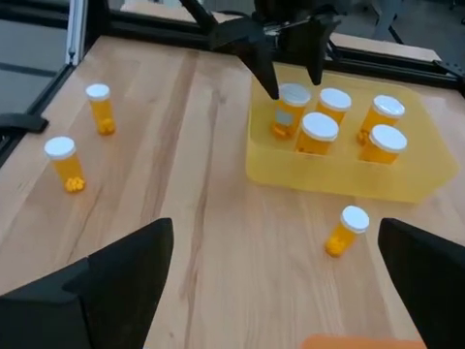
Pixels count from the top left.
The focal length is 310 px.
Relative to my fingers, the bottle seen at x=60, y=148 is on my left.
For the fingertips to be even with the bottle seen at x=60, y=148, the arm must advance 0.19m.
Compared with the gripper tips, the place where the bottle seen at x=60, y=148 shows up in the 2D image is higher.
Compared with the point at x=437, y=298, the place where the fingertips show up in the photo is higher.
